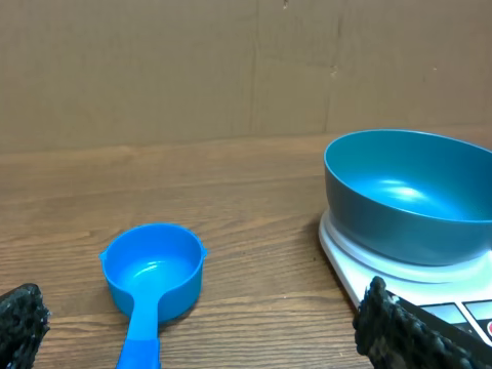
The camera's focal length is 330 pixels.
[request] How far must the jaws travel forward to reach the level of the blue scoop @ <153, 256>?
Options: 92.3 centimeters | 32.7 centimeters | 19.5 centimeters | 55.0 centimeters
[reply] 19.5 centimeters
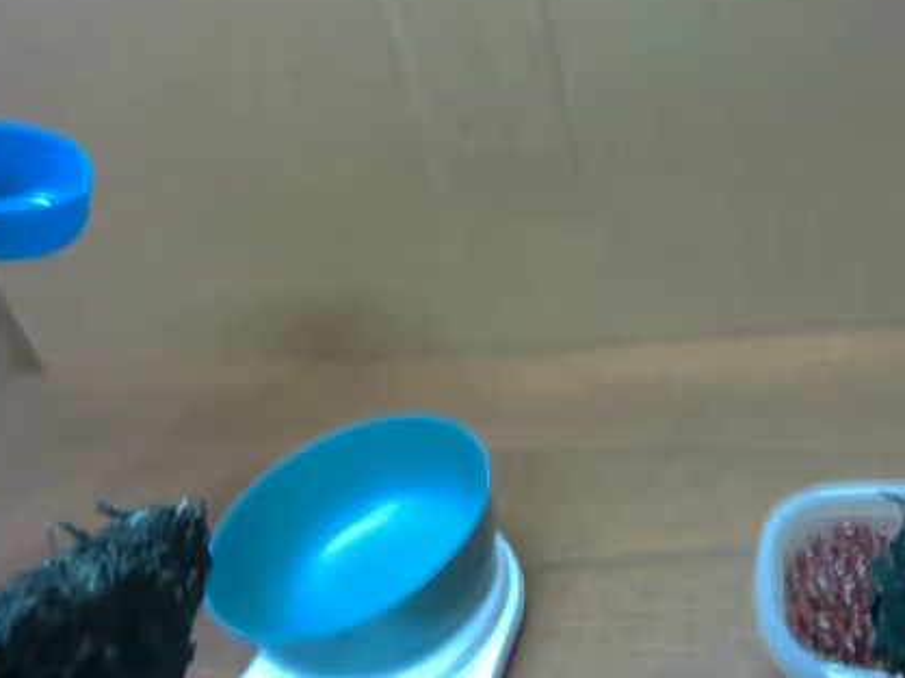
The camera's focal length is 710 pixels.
[request] How far must the jaws travel forward to reach the level of the white scale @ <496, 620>?
Options: 10.4 centimeters | 21.5 centimeters | 44.5 centimeters | 5.0 centimeters
[reply] 21.5 centimeters
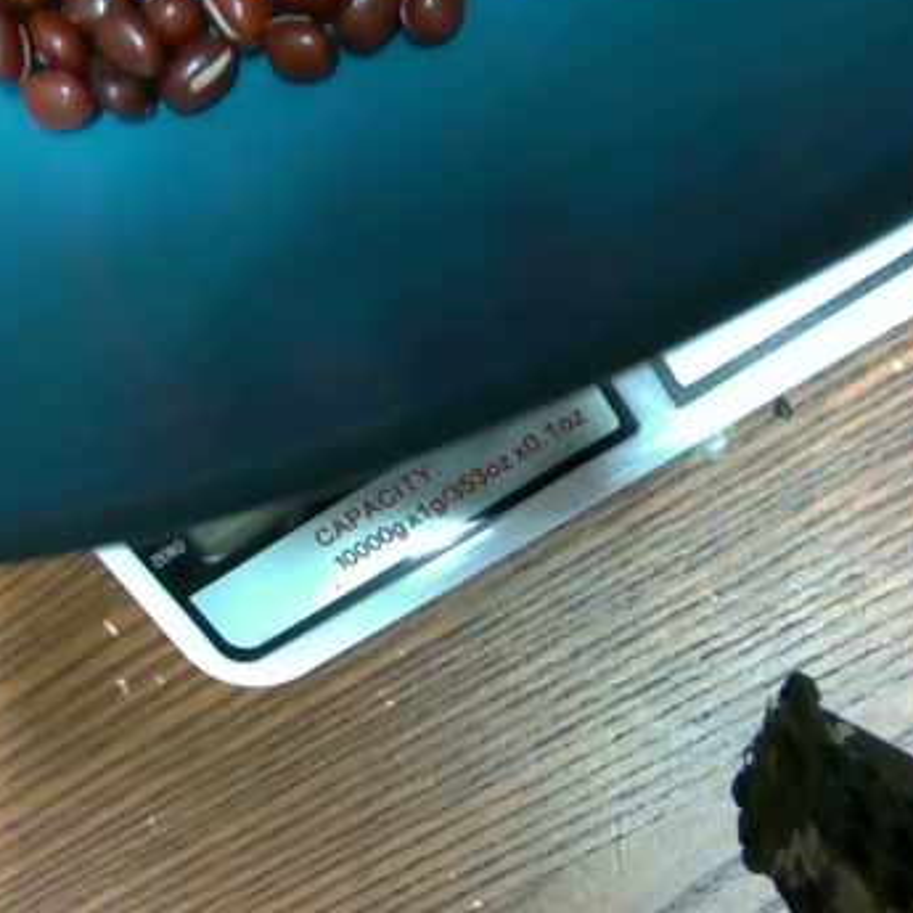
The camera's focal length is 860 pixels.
[request] How far must the jaws travel forward to reach the level of the small white square kitchen scale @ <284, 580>?
Options: 1.9 centimeters | 8.9 centimeters | 3.2 centimeters | 5.3 centimeters
[reply] 3.2 centimeters
